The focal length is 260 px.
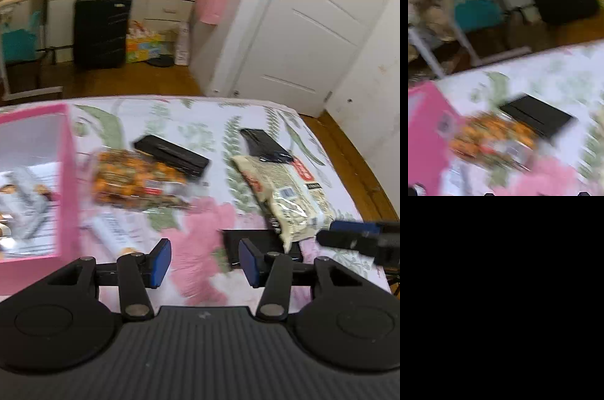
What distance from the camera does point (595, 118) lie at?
340mm

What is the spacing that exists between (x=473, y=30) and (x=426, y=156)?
53.27 inches

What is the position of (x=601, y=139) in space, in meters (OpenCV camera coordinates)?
(0.119, 0.050, 0.309)

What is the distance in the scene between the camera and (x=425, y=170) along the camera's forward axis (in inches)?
14.70

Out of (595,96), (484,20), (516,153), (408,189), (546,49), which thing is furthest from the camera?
(484,20)

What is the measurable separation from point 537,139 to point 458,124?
0.167 metres

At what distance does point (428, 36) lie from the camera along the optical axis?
183.5 centimetres

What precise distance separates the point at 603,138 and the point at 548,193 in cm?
9.7

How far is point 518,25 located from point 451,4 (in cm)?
53.4

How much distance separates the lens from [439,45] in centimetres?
187.2

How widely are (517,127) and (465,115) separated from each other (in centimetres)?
14.5

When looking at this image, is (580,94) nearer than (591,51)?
Yes

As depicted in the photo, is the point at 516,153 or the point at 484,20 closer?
the point at 516,153

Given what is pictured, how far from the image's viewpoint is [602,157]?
0.288 m

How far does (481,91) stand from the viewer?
1.754 ft

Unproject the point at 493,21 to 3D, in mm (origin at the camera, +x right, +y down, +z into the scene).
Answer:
(-87, -504, 1684)

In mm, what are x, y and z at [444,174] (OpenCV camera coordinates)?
(-101, 121, 403)

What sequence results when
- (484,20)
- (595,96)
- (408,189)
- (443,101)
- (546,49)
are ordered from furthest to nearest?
1. (484,20)
2. (546,49)
3. (443,101)
4. (595,96)
5. (408,189)

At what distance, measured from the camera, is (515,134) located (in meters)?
0.374

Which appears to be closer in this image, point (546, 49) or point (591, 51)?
point (591, 51)

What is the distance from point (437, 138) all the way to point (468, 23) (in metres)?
1.308

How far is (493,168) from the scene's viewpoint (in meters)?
0.362

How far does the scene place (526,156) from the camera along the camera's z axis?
1.086 feet
